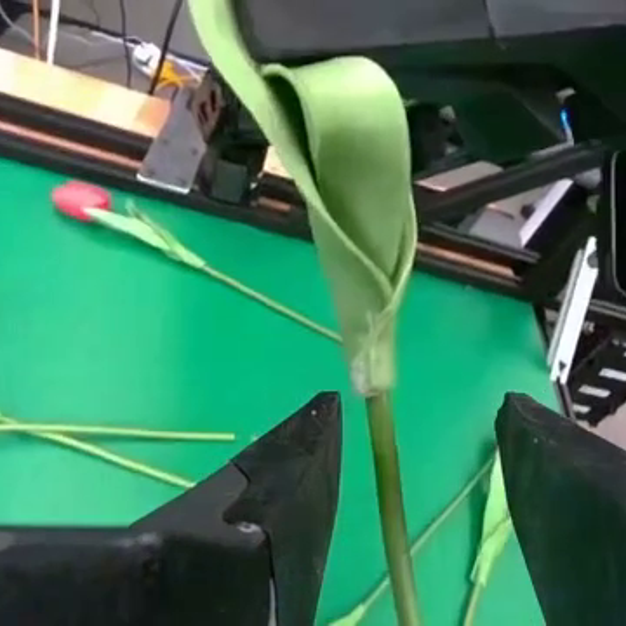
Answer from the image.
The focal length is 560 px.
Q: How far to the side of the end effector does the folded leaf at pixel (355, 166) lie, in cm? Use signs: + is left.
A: +1.0
